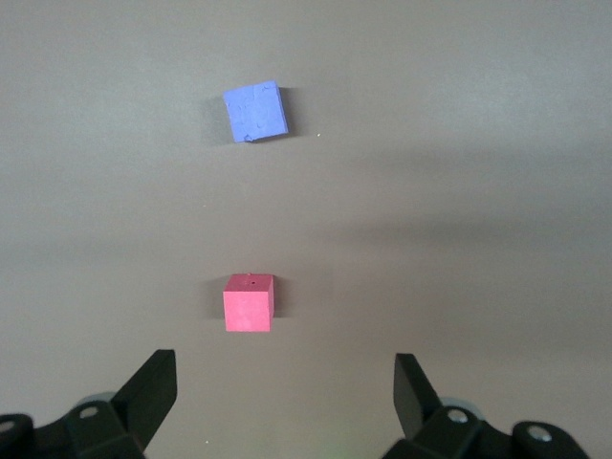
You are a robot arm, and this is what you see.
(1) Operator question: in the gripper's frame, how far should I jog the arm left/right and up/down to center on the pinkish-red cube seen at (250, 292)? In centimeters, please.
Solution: It's 6.8cm to the left and 4.3cm down.
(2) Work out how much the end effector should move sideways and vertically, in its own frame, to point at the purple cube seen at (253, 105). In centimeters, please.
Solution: Shift 5.4cm to the left and 18.6cm up.
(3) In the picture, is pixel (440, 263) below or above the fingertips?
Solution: In the picture, pixel (440, 263) is above the fingertips.
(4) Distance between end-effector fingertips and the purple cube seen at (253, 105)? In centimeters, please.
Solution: 33.9cm, roughly.
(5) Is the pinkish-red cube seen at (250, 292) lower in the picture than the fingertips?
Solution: No.
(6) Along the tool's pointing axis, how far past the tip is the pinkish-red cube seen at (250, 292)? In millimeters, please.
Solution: Looks like 319mm.
